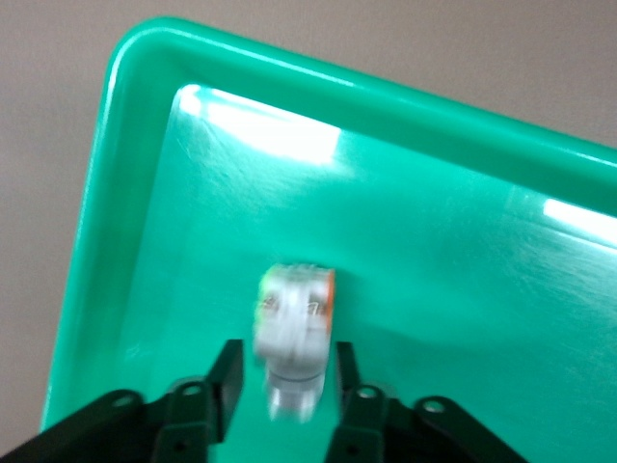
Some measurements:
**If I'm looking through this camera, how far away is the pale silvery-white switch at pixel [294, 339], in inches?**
6.1 in

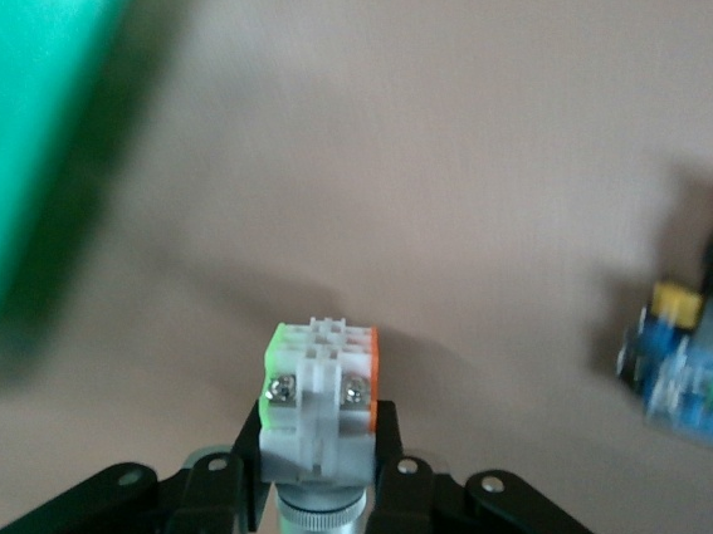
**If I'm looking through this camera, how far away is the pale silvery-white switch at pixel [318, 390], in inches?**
4.8 in

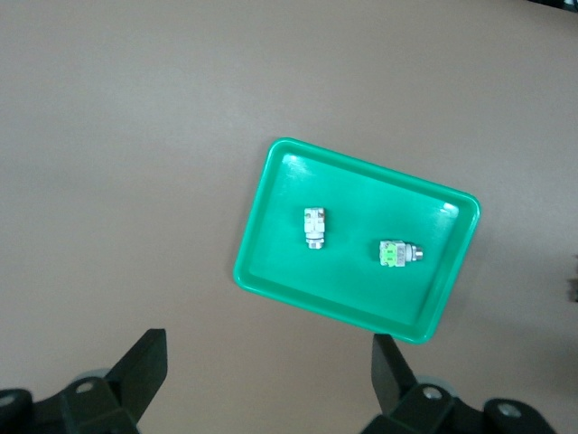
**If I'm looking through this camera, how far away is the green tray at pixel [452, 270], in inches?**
21.3 in

